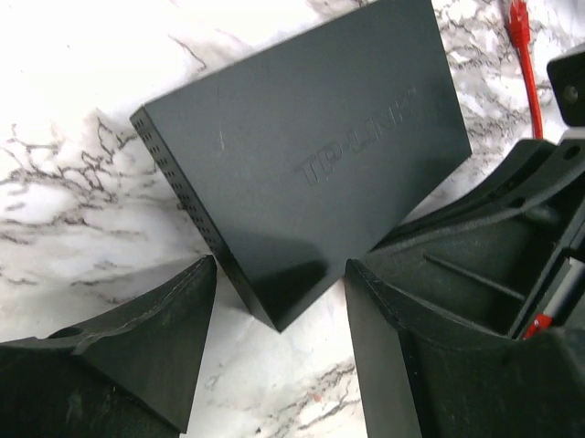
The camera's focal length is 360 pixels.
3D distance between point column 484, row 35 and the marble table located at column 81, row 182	278 mm
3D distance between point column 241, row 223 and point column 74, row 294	64 mm
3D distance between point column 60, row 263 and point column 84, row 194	25 mm
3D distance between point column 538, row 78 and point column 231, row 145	311 mm
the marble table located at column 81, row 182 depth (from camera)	125 mm
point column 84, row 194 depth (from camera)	125 mm
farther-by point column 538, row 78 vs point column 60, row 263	184 mm
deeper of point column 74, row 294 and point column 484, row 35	point column 484, row 35
